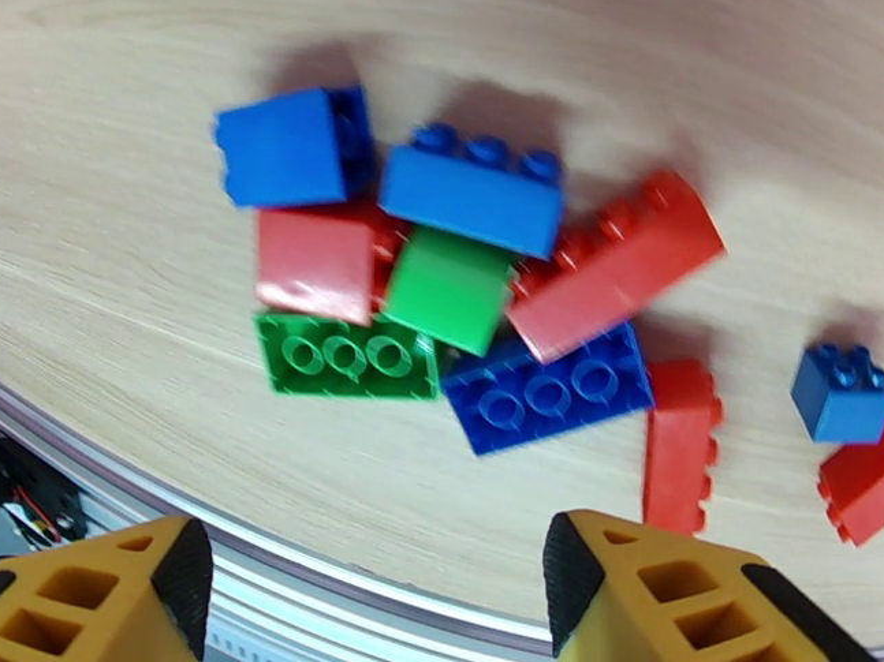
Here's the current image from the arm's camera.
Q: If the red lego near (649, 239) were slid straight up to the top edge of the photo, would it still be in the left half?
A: no
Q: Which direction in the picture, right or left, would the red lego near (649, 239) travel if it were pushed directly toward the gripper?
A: left
